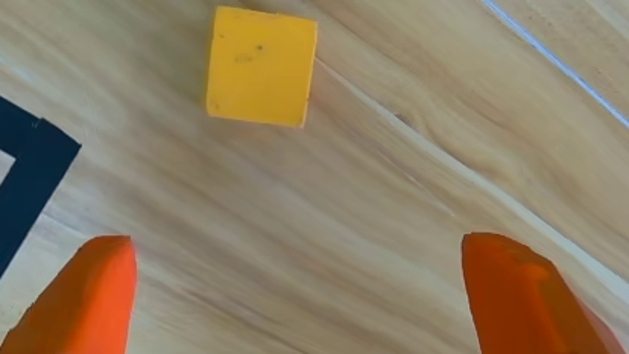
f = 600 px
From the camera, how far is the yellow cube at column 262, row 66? 8.7 in.
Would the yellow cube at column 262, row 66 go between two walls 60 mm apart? Yes.
